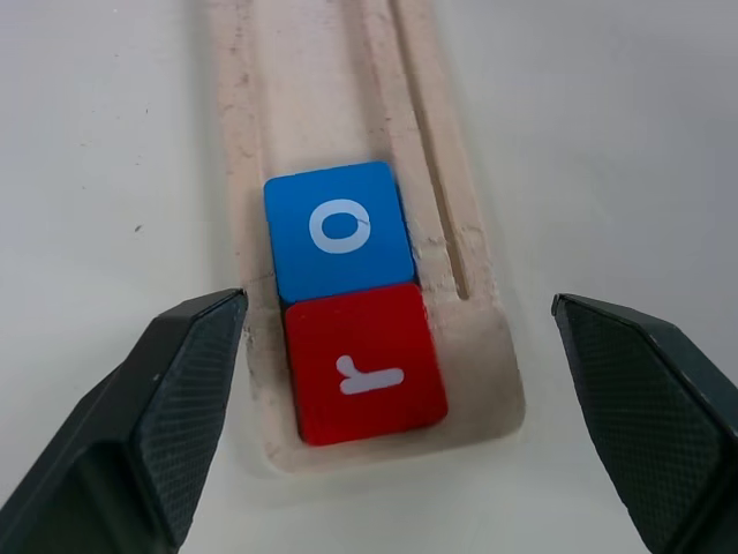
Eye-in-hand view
depth to the surface at (442, 298) (cm) = 11.5
shallower of the surface at (631, 499) and the surface at (317, 113) = surface at (631, 499)
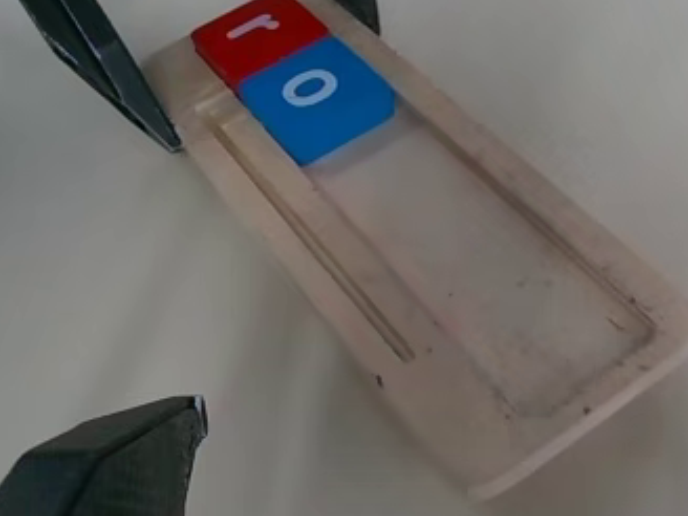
depth to the surface at (313, 24) (cm) = 26.0
shallower of the surface at (313, 493) and the surface at (290, 204) = surface at (313, 493)
